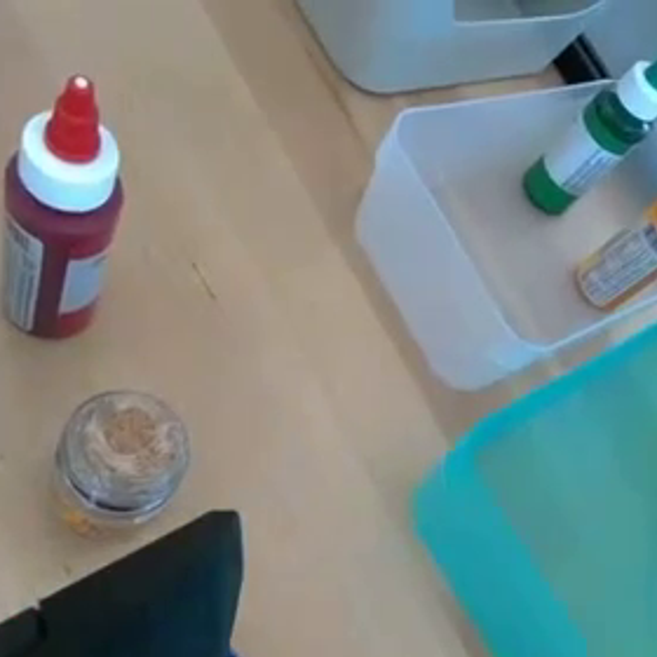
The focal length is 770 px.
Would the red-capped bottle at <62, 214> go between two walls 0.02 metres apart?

no

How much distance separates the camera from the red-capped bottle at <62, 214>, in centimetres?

Estimated at 23.2 centimetres.

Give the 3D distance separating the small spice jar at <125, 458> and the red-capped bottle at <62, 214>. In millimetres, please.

~77 millimetres

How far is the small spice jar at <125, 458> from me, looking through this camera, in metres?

Looks like 0.236 metres.

